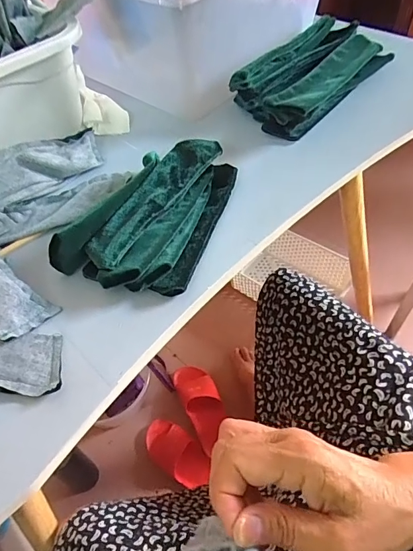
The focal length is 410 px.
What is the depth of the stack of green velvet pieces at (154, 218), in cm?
37.4
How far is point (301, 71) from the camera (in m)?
0.48
